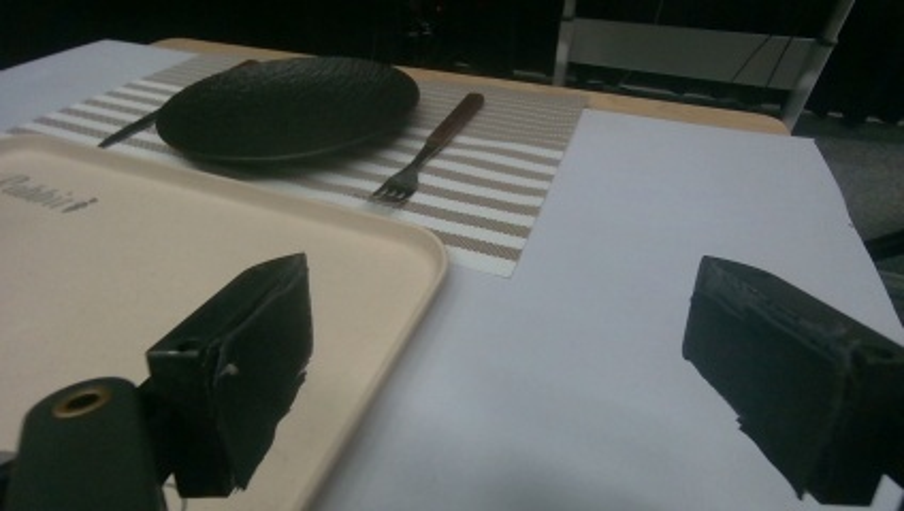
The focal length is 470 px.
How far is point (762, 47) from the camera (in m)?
1.392
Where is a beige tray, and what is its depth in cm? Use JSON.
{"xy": [114, 262], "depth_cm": 25.9}
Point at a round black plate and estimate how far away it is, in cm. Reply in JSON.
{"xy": [291, 109], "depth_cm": 40.5}
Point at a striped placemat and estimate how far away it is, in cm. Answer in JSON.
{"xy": [476, 203], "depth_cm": 30.5}
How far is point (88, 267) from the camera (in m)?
0.256
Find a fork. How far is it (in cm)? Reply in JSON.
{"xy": [397, 190], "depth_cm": 31.4}
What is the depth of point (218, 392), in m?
0.063
